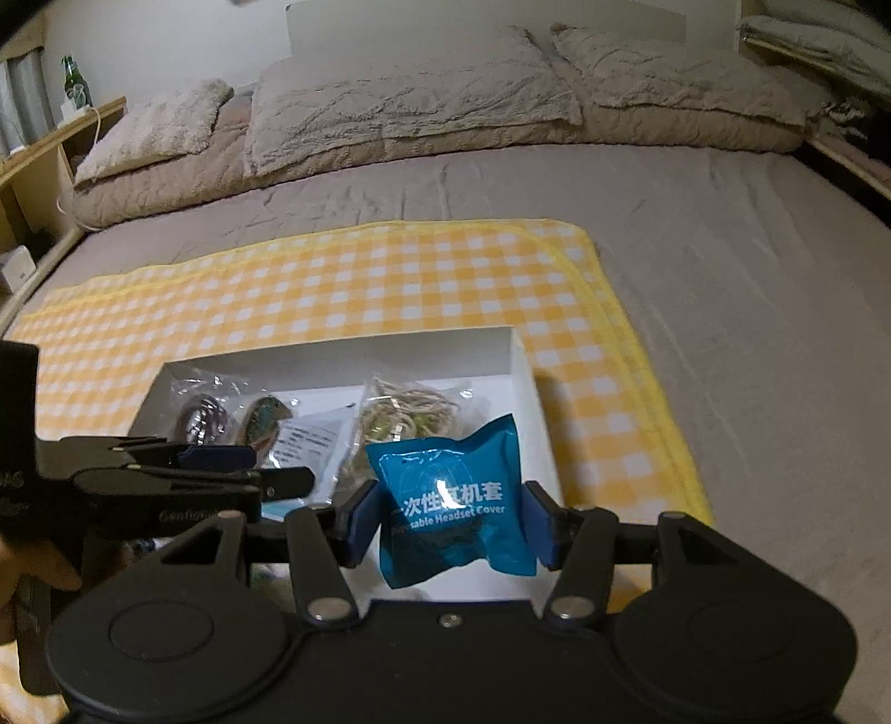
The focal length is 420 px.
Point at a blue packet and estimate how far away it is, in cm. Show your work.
Position in the image: (453, 493)
Endpoints: (385, 514), (520, 495)
Span in pixels = √((520 − 385)² + (514 − 495)²) = 136 px
True span ≈ 4.1 cm
Depth = focal length × true span / span in pixels = 420 × 4.1 / 136 = 12.7 cm
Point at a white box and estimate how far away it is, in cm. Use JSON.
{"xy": [326, 375], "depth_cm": 32.7}
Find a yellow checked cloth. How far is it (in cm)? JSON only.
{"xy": [106, 335], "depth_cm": 42.4}
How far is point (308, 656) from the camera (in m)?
0.045
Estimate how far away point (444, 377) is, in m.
0.332
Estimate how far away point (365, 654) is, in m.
0.046
